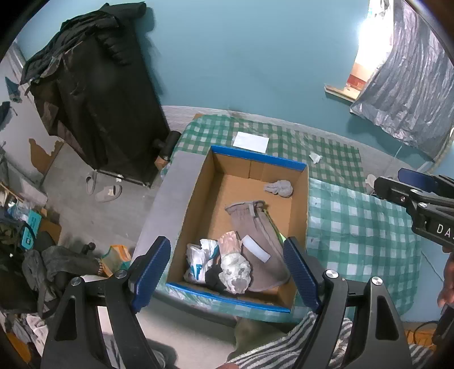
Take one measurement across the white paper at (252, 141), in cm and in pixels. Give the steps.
True size ≈ 19.0 cm
Opposite edges: (235, 138), (267, 145)
Apparent size = √((267 − 235)² + (145 − 138)²) = 33 px
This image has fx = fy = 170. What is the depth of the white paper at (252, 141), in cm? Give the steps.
Distance = focal length × true size / apparent size = 170 × 19.0 / 33 = 97.9 cm
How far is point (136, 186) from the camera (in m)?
1.289
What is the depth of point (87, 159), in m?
0.828
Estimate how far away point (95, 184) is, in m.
1.307
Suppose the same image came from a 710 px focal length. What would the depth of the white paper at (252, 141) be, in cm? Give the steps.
Distance = focal length × true size / apparent size = 710 × 19.0 / 33 = 408.8 cm
